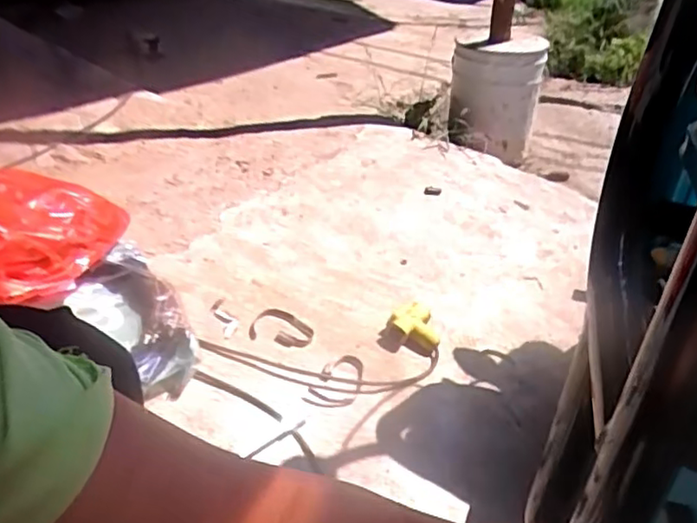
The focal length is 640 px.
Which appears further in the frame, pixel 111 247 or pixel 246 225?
pixel 246 225

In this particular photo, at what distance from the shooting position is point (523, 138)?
2.180 metres

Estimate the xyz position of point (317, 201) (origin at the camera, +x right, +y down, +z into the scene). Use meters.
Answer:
(-0.069, -0.134, 1.419)

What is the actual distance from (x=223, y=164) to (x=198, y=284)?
1.524 feet

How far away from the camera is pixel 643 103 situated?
1.681 ft

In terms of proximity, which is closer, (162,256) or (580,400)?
(580,400)

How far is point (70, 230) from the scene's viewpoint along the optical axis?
984 mm

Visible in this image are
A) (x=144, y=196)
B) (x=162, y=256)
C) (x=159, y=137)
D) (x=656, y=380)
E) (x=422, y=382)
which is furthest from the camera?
(x=159, y=137)

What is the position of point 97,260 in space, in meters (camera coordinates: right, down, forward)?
(-0.406, -0.002, 1.031)

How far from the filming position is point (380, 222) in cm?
141.8

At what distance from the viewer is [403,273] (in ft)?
4.169

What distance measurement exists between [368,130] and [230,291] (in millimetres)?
824

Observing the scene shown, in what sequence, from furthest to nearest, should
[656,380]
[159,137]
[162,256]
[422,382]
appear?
1. [159,137]
2. [162,256]
3. [422,382]
4. [656,380]

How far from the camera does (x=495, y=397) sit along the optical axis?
104.3 cm

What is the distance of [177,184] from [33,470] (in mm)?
1267

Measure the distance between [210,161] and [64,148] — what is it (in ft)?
1.075

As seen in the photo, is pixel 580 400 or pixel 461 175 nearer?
pixel 580 400

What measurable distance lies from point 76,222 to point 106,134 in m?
0.580

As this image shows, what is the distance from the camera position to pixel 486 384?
104.0 centimetres

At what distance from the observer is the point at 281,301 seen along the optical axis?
1.108 m

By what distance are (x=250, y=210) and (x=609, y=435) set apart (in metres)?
1.053

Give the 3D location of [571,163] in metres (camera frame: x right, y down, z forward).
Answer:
(0.757, -0.334, 2.168)

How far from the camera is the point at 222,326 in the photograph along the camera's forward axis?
1009mm
